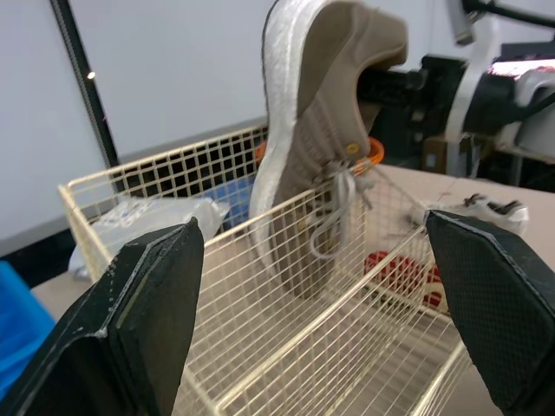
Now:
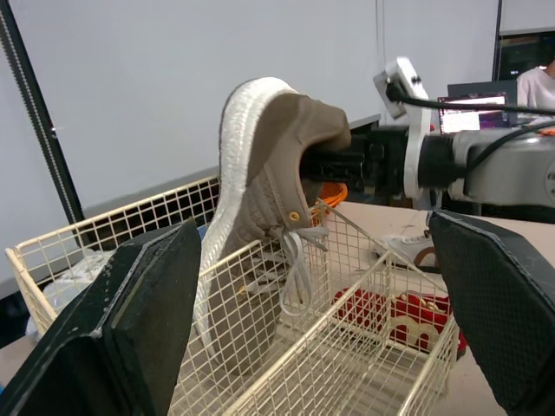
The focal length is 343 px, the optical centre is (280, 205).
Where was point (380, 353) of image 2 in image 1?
[411, 317]
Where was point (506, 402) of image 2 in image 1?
on the gripper
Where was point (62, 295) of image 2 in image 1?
[103, 237]
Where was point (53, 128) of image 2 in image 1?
[90, 73]
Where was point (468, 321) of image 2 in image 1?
on the gripper
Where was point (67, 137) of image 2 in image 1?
[102, 79]
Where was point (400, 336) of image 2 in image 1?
[433, 302]
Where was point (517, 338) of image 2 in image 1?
on the gripper
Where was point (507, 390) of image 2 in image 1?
on the gripper
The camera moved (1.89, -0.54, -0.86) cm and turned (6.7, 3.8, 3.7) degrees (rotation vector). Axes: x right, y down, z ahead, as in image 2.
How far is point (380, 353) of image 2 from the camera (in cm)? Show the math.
Same point in image 1: (411, 317)
Lens distortion: small
With the camera's turn undone = (411, 317) rotated by (-6.7, -3.8, -3.7) degrees = (399, 352)
Disparity in x = 399 - 380 = 19 px
Pixels from centre = 399 - 280 = 119 px
Depth = (focal length * move right - pixels from centre * move ahead) / disparity = (343 * 1.89 - 119 * (-0.86)) / 19 = (648.27 - (-102.34)) / 19 = 750.61 / 19 = 39.5 cm
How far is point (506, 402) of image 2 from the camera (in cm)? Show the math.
Same point in image 1: it moves with the camera, so can't triangulate
Depth by eye: about 6.8 cm
